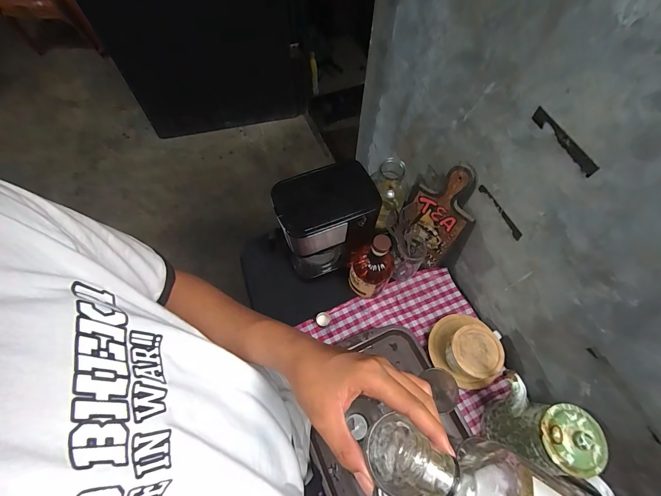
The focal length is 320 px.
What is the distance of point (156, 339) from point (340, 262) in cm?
58.0

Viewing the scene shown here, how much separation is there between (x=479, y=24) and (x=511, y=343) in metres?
0.631

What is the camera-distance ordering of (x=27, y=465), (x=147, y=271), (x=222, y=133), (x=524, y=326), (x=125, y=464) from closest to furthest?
(x=27, y=465) < (x=125, y=464) < (x=147, y=271) < (x=524, y=326) < (x=222, y=133)

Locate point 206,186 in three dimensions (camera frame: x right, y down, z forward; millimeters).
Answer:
(-742, -374, 1944)

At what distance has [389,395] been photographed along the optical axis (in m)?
0.253

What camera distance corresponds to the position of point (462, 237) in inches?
29.07

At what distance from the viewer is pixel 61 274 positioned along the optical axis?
21.0 cm

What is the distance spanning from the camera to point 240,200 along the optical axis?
199.1 cm

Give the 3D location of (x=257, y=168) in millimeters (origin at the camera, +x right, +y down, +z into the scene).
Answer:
(-445, -487, 1970)

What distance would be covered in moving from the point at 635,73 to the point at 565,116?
3.67 inches

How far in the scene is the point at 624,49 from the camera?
34.7 centimetres

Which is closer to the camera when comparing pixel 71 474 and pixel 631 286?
pixel 71 474

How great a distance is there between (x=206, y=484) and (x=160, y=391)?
77mm

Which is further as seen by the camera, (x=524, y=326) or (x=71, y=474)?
(x=524, y=326)

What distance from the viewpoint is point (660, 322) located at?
411 mm

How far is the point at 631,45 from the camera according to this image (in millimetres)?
341

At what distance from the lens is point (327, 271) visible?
80.3 cm

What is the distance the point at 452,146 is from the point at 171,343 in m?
0.654

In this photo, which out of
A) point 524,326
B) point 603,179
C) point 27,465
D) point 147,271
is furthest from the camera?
point 524,326

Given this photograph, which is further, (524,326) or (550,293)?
(524,326)

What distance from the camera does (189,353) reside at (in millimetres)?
267

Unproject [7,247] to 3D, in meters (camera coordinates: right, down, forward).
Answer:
(-0.181, 0.000, 0.185)

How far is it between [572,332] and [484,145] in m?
0.365
